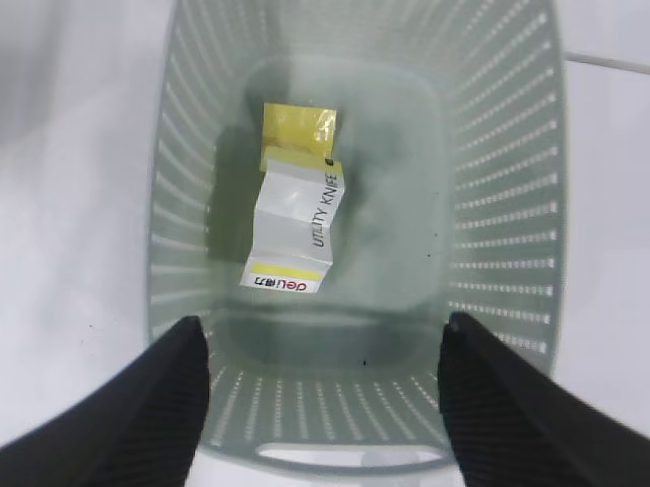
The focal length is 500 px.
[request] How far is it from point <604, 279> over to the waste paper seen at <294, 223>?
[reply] 186 mm
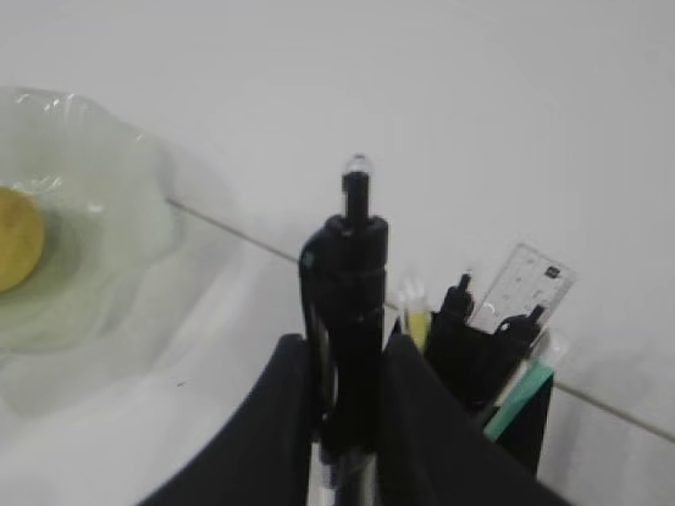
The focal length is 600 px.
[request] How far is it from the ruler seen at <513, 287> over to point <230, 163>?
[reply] 273 mm
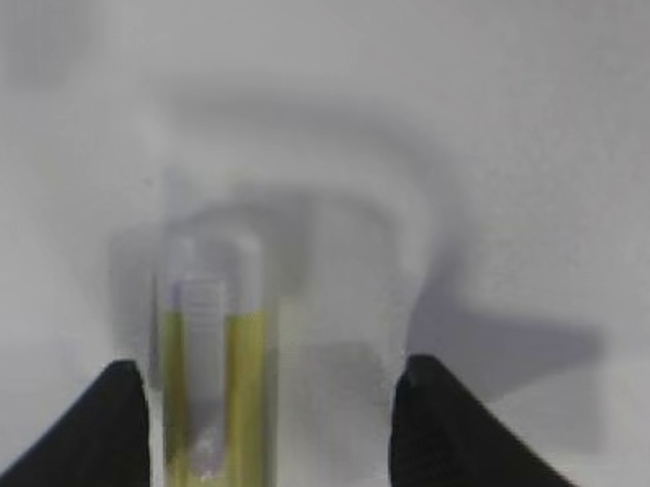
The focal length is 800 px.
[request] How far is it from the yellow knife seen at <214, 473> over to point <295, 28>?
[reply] 71 mm
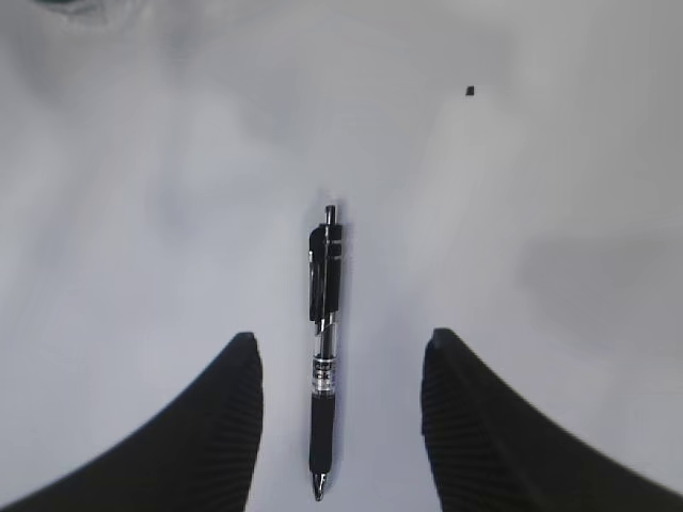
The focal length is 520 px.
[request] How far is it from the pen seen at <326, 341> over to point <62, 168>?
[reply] 154 mm
